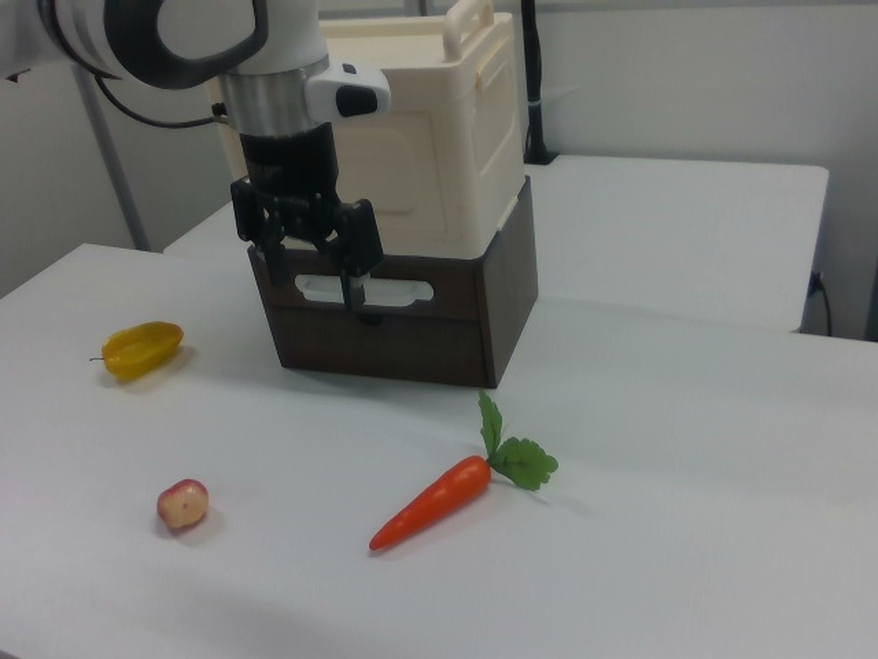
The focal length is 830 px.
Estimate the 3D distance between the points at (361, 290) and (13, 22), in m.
0.330
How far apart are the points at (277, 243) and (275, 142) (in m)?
0.134
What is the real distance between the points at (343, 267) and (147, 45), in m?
0.245
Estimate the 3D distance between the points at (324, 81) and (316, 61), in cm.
1.6
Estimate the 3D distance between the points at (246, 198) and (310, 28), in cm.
18.0
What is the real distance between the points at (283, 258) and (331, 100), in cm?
19.0
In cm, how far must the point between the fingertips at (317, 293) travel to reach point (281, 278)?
4.3
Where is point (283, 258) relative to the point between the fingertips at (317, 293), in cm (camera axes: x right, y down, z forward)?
-3.4, -3.3, 1.3
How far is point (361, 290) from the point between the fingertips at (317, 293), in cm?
5.9
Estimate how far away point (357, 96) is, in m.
0.651
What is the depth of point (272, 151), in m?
0.659
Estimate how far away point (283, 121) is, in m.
0.639
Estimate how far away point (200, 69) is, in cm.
56.2
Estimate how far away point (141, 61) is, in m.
0.543
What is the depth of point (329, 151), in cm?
68.5
